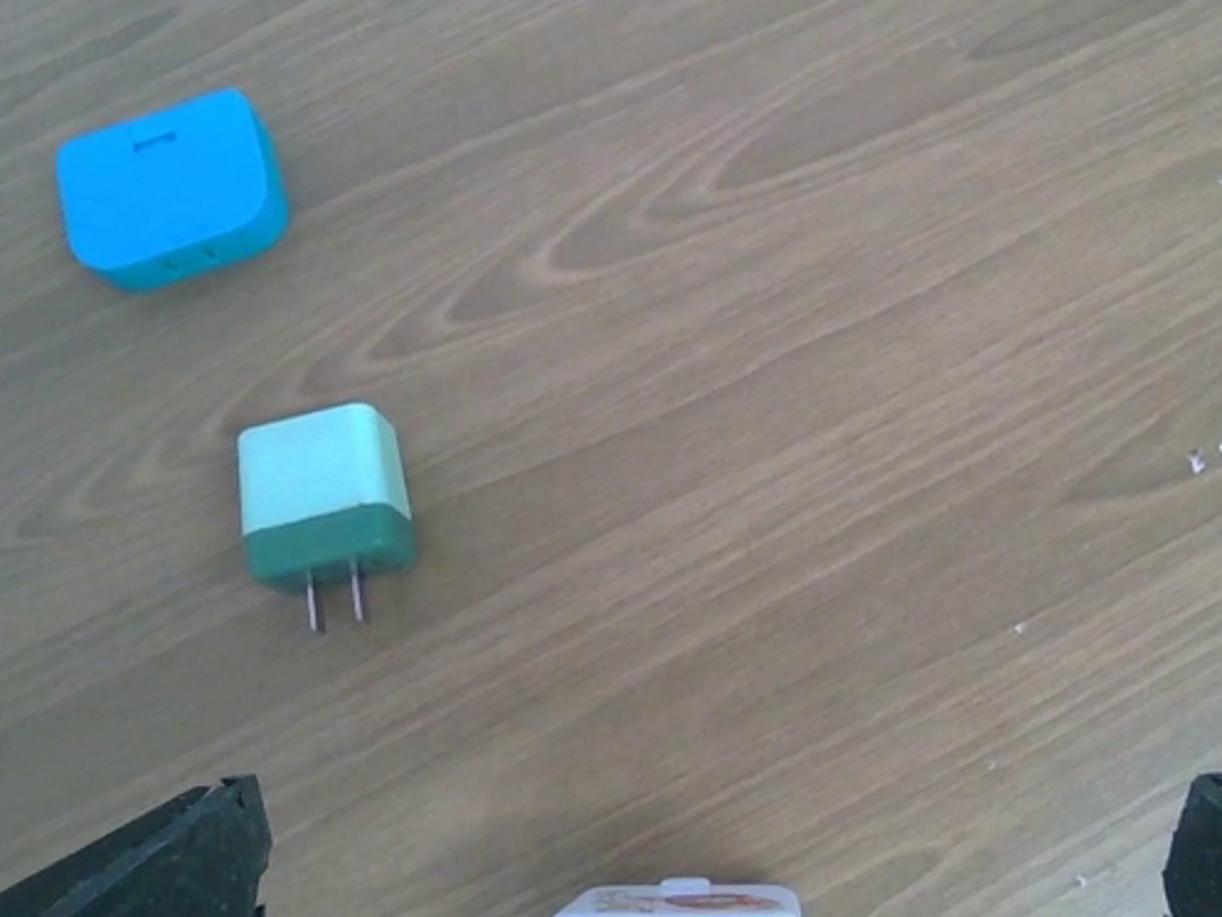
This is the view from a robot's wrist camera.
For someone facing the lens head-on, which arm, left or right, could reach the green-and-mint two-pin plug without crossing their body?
Right.
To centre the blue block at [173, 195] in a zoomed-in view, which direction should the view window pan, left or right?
Left.
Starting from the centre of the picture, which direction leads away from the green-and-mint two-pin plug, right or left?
Right.
